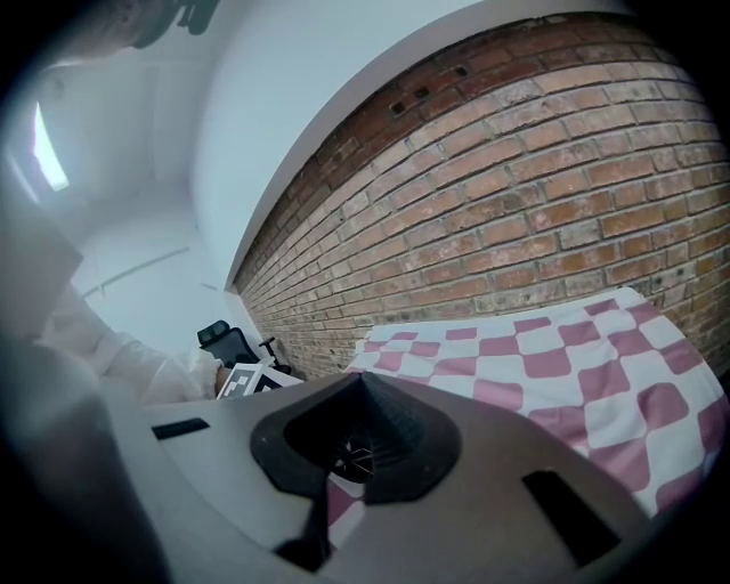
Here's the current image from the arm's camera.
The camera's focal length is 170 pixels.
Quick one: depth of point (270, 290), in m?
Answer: Somewhere near 1.179 m.
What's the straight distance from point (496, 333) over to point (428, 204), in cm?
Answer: 36.2 cm
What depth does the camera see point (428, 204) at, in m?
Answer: About 0.407 m.
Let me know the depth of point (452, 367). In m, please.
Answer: 0.324 m from the camera.
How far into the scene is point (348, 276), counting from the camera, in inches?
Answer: Its depth is about 26.3 in.
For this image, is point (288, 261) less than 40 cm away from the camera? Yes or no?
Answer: no
